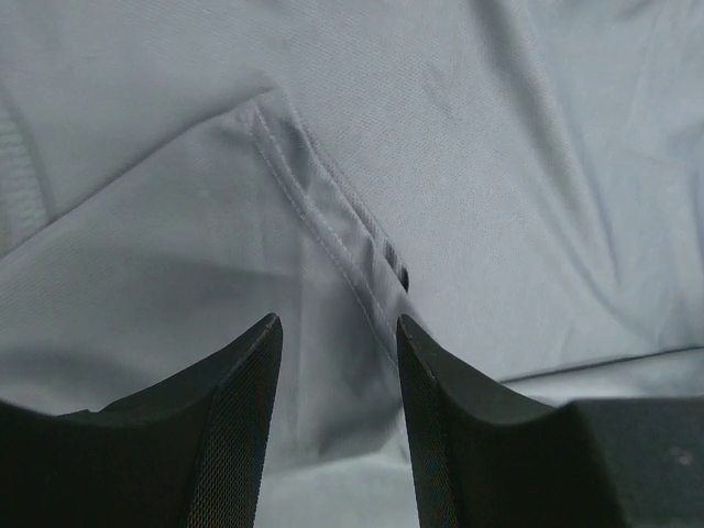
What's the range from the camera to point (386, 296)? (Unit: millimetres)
Roughly 183 millimetres.
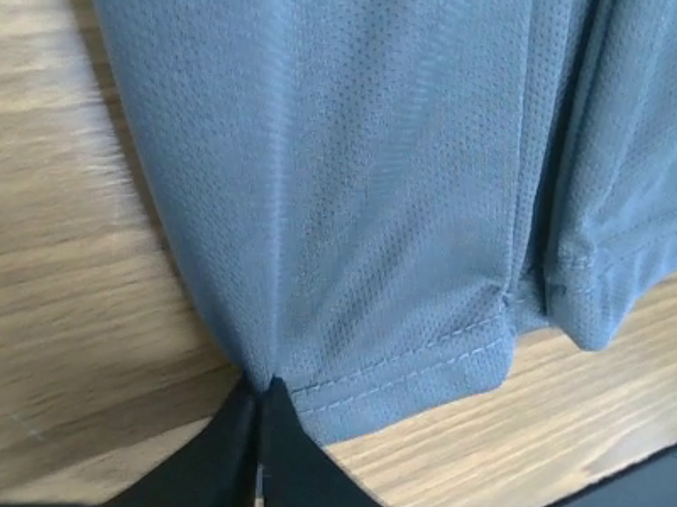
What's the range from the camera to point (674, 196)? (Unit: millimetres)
Roughly 194 millimetres.
